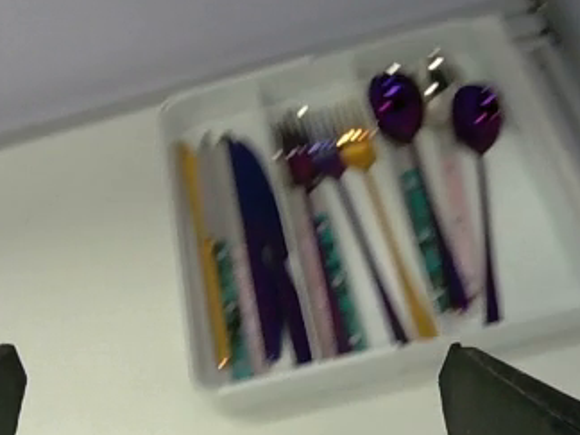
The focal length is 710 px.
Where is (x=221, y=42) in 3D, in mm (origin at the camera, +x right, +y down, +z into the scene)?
(-63, -157, 642)

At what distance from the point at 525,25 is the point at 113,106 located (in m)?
0.37

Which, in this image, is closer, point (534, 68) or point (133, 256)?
point (133, 256)

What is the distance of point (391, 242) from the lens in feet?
1.70

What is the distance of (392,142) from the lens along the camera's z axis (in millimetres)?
566

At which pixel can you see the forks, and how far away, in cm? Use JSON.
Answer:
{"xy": [385, 238], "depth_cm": 52.0}

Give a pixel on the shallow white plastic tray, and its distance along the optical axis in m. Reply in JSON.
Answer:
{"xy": [541, 238], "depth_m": 0.504}

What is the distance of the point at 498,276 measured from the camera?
492mm

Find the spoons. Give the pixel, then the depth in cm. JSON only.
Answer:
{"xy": [478, 120], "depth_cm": 54.3}

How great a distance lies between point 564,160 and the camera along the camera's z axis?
0.54 meters

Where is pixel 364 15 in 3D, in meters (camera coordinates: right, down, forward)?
(0.065, -0.179, 0.649)

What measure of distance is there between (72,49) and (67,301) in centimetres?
22.6

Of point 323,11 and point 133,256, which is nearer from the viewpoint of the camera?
point 133,256

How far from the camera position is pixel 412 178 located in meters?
0.54

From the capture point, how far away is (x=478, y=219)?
519 mm

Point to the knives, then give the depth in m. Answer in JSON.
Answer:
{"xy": [260, 256], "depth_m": 0.525}

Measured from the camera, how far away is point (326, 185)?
556 mm

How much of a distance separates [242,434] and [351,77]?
304mm

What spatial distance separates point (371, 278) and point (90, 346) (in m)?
0.21

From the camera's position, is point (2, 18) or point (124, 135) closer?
point (2, 18)

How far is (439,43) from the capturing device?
596 millimetres
